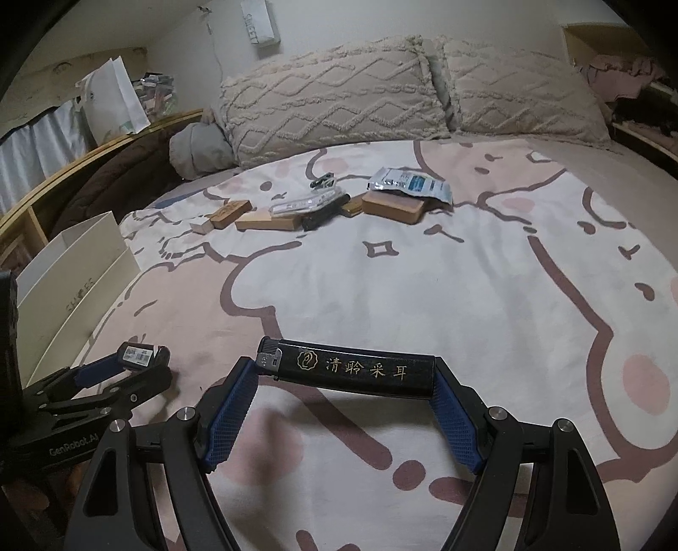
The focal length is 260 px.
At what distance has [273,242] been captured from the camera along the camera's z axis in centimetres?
27.0

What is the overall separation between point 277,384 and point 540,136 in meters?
0.932

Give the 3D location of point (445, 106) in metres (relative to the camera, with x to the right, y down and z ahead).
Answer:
(0.313, -0.557, 0.596)

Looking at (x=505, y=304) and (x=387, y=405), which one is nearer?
(x=387, y=405)

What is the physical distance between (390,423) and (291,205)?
9.34 inches

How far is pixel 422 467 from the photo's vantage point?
89 millimetres

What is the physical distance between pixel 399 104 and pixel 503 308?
0.703 meters

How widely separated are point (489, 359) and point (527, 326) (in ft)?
0.122

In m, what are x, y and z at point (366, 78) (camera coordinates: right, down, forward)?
(0.071, -0.606, 0.558)

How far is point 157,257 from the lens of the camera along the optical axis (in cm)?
35.0

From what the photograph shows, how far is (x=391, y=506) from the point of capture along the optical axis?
0.258ft

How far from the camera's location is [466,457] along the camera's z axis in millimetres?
64

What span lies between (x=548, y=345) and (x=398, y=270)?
0.116 metres

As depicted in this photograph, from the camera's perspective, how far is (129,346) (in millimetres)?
160

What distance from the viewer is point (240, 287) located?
0.219 metres

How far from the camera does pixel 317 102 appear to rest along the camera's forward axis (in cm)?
60.2

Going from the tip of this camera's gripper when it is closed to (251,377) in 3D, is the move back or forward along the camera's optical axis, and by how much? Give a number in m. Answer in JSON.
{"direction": "back", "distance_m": 0.026}

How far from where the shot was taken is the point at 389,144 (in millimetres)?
389

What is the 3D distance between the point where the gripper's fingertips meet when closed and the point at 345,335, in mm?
26

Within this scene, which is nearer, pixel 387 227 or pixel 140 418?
pixel 140 418

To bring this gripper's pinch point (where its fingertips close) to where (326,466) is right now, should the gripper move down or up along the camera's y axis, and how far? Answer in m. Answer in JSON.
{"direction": "down", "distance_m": 0.042}

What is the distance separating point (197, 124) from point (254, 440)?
41.95 inches

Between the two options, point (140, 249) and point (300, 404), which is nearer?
point (300, 404)

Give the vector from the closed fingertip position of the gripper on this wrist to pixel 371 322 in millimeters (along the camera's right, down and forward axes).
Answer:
(17, -18, 27)

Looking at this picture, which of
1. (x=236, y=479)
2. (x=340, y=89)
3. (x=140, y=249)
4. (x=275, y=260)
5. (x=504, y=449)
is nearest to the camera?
(x=504, y=449)

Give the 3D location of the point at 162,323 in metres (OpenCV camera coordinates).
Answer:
(-0.175, 0.031, 0.212)

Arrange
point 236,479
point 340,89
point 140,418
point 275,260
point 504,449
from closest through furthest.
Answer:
point 504,449, point 236,479, point 140,418, point 275,260, point 340,89
